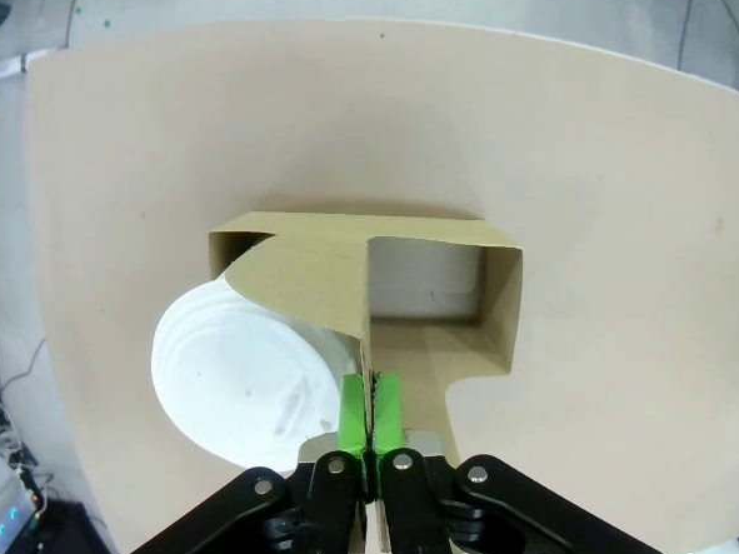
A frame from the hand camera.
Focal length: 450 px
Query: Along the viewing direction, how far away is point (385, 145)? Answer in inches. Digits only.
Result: 12.5
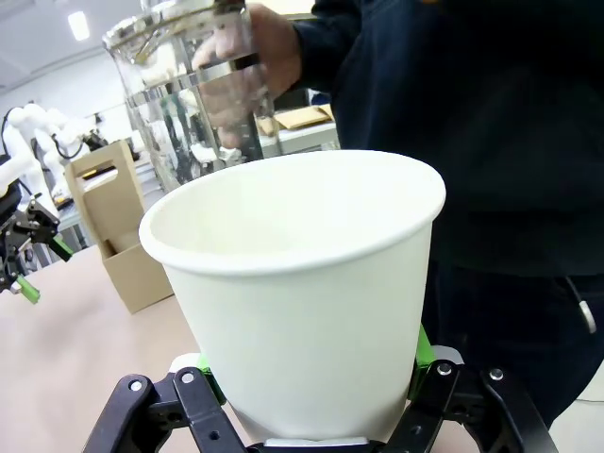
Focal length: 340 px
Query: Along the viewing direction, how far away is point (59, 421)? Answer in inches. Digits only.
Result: 10.5
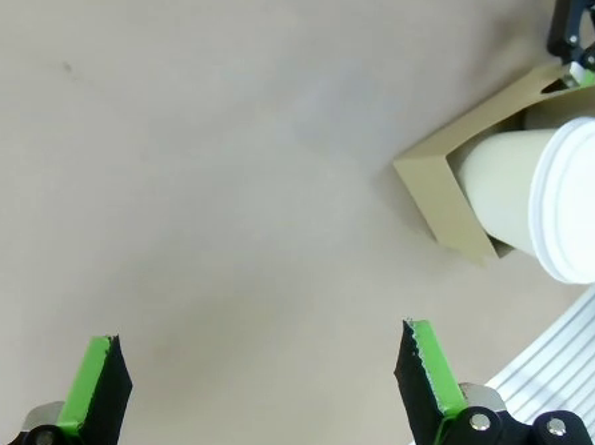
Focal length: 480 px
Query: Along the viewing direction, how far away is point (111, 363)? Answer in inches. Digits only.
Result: 4.8
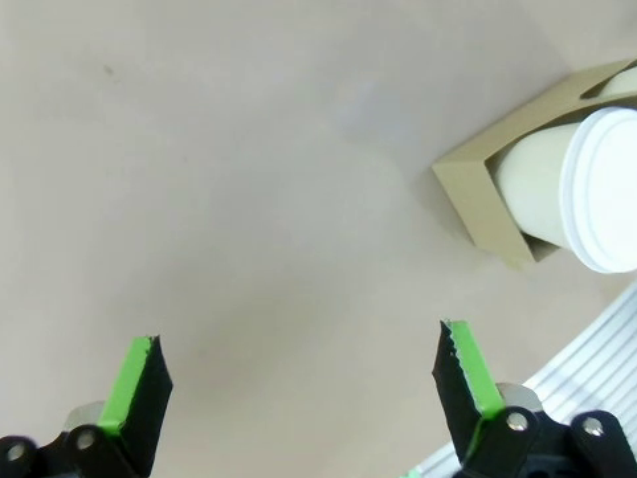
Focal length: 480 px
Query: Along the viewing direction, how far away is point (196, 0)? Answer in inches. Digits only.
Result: 13.2
